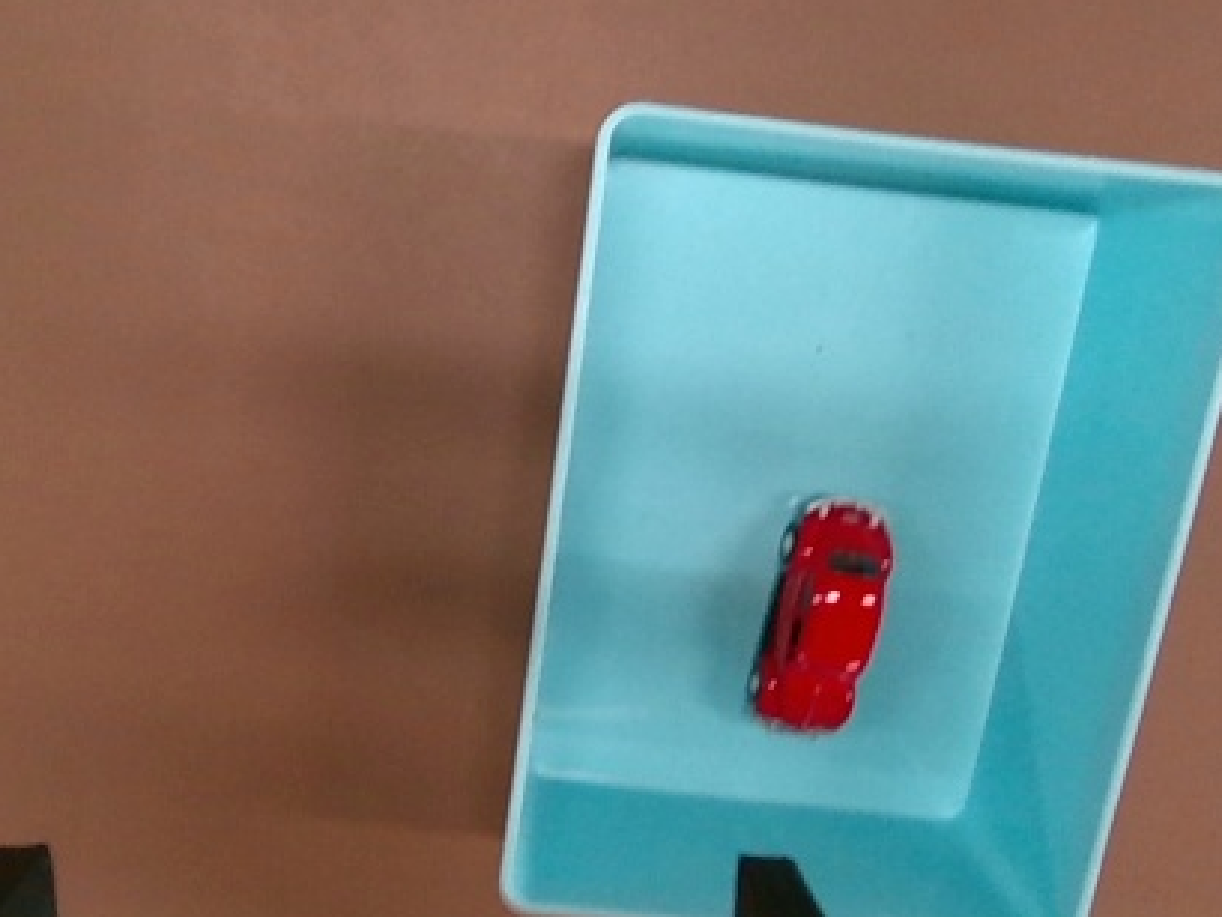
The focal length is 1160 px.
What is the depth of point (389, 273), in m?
0.517
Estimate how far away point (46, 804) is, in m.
0.574
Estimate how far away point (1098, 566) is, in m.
0.482
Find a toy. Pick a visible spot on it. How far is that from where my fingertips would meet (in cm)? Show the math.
Where the fingertips would meet: pixel (406, 885), depth ≈ 16.4 cm
Toy: pixel (838, 548), depth ≈ 50.9 cm
Ahead = object depth - fingertip depth = 50.9 - 16.4 = 34.5 cm
Right of the fingertips ≈ 16.8 cm
Down from the fingertips ≈ -2.3 cm
Straight-line distance = sqrt(ahead^2 + right^2 + down^2) = sqrt(34.5^2 + 16.8^2 + (-2.3)^2) = 38.4 cm
